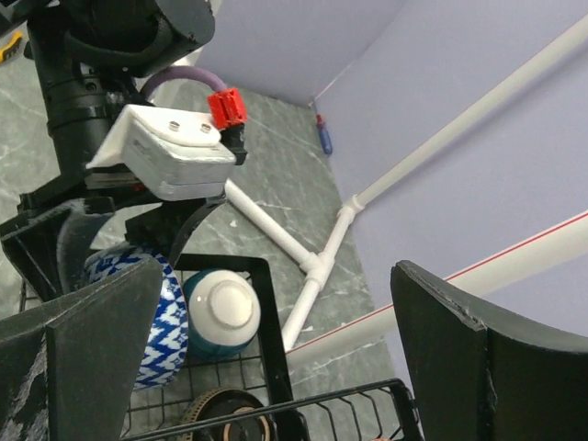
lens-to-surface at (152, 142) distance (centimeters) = 18.5
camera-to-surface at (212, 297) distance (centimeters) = 45.9
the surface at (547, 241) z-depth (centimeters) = 27.5
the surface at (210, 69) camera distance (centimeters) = 79.2
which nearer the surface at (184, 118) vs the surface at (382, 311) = surface at (184, 118)
